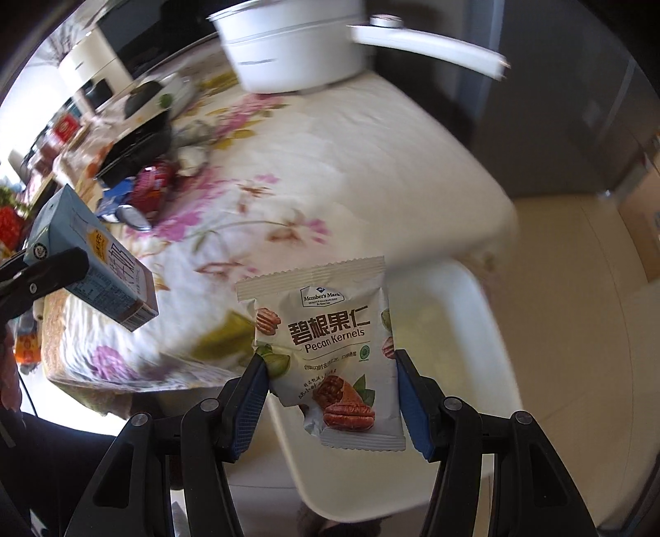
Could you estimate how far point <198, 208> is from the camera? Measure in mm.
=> Depth: 240 mm.
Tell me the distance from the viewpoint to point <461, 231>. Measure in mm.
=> Somewhere near 187 mm.
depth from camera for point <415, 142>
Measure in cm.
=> Estimated at 22.9 cm.
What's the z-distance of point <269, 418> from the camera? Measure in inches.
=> Roughly 18.0 in from the viewpoint.
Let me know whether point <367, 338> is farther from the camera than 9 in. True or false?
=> False.
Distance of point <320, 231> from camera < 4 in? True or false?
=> False.
